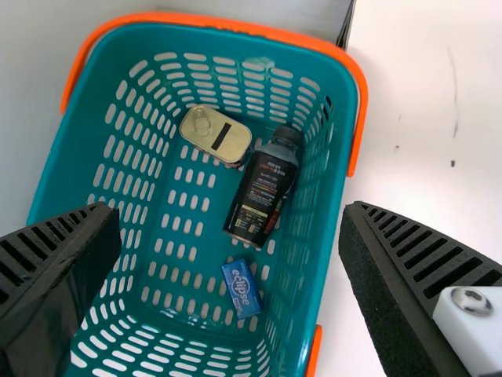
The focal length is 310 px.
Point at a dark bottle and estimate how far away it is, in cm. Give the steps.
Position in the image: (263, 189)
Edges: (241, 240), (291, 126)
Size in pixels = √((291 − 241)² + (240 − 126)²) = 124 px
Actual size ≈ 16.5 cm
Depth = focal length × actual size ÷ size in pixels = 310 × 16.5 ÷ 124 = 41.2 cm
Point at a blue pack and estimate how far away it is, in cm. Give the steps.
Position in the image: (241, 288)
Edges: (232, 261), (250, 315)
Size in pixels = √((250 − 232)² + (315 − 261)²) = 57 px
Actual size ≈ 7.5 cm
Depth = focal length × actual size ÷ size in pixels = 310 × 7.5 ÷ 57 = 40.8 cm
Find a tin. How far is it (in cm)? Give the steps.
Position in the image: (216, 133)
Edges: (183, 117), (245, 150)
Size in pixels = √((245 − 183)² + (150 − 117)²) = 70 px
Actual size ≈ 10.2 cm
Depth = focal length × actual size ÷ size in pixels = 310 × 10.2 ÷ 70 = 45.2 cm
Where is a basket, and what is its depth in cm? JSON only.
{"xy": [58, 170], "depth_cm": 27.4}
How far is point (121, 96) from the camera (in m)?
0.337
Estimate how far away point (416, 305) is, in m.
0.070
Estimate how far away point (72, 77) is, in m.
0.281
